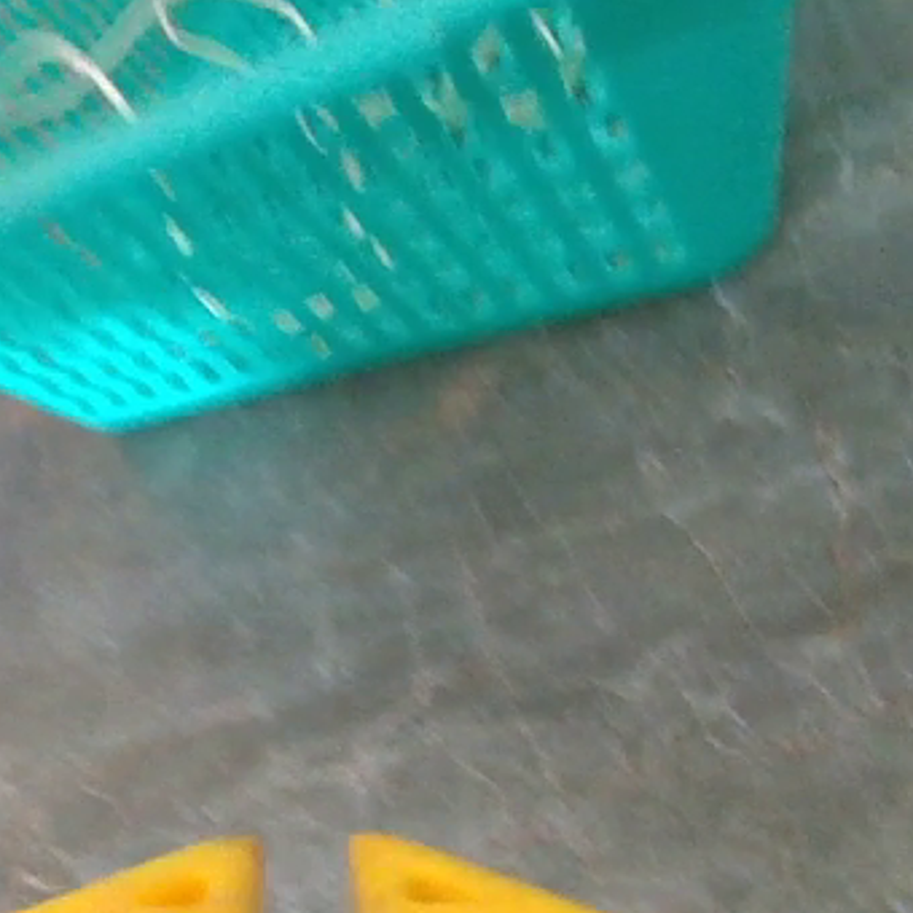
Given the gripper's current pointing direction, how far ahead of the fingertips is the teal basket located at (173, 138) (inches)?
4.1
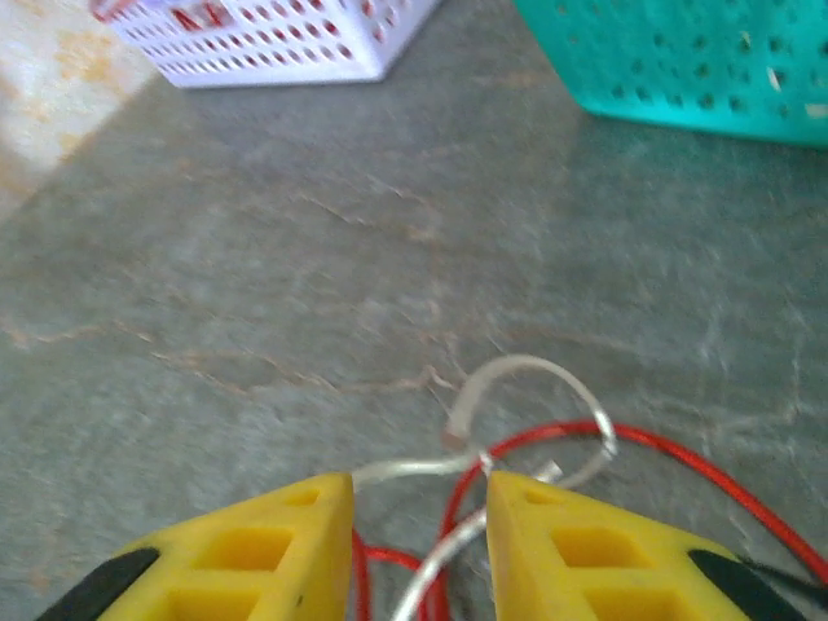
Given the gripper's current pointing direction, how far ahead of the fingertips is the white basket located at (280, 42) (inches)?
10.9
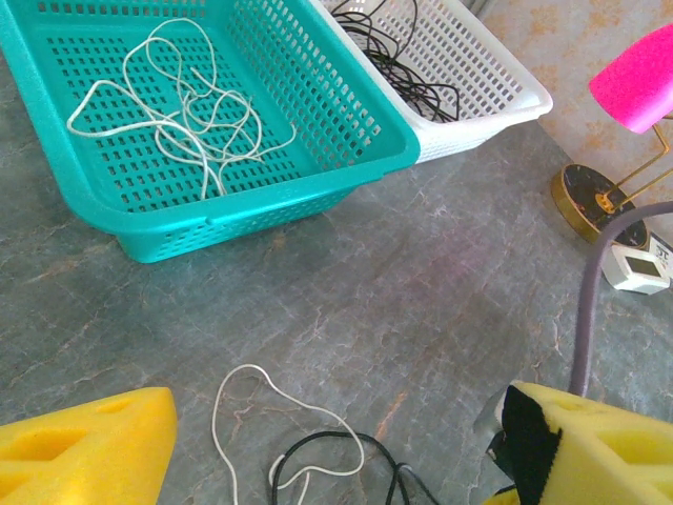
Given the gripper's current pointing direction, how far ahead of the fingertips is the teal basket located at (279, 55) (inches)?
16.0
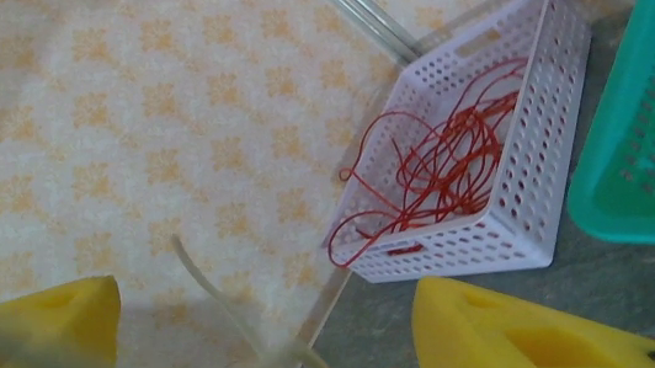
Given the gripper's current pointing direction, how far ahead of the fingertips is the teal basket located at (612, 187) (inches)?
6.1
